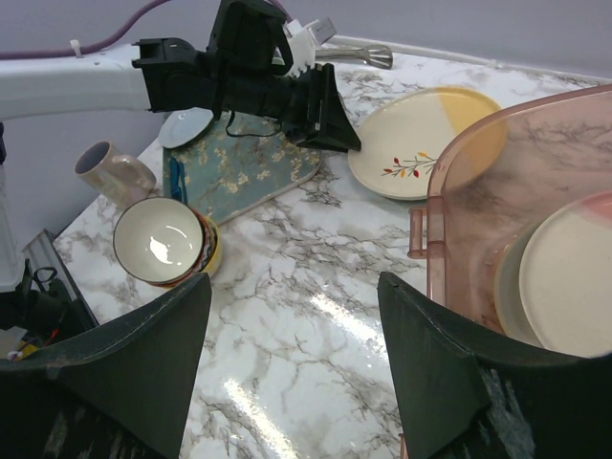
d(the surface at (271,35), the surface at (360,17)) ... 407 mm
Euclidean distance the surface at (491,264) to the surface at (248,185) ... 401 mm
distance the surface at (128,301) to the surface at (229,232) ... 204 mm
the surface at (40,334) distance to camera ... 615 mm
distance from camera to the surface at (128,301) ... 617 mm
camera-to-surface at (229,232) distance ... 610 mm
